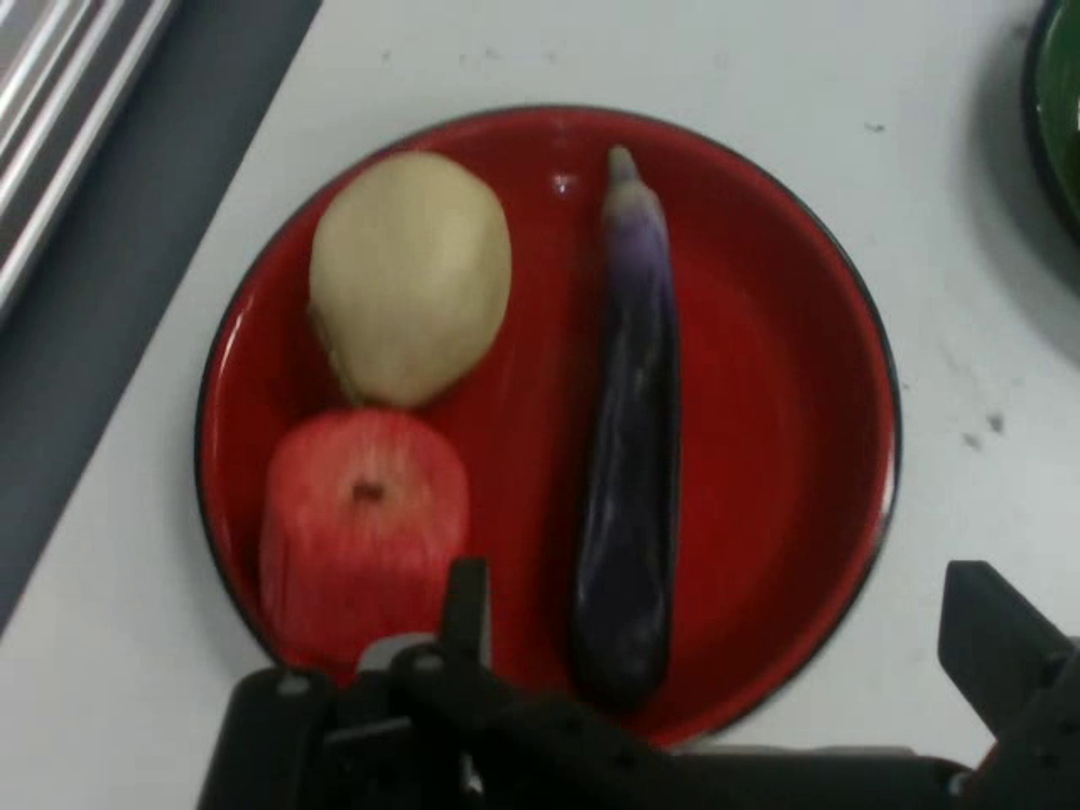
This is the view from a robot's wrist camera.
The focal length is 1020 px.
### Which side of the purple eggplant needs a block so the red apple can't slide sideways into it, right or left, from the camera's view?
Left

### After a quarter turn counterclockwise, is the red apple above or below the purple eggplant?
Below

### Would cropping away the right half of this picture keep the part of the red plate @ 778,390 in view?
No

### Which half of the picture (left or right) would you mask so that the part of the red plate @ 778,390 disappears?
Right

### If the robot must leave behind whichever item appears nearer the bottom of the photo, which of the pale potato or the red apple does it take?
The pale potato

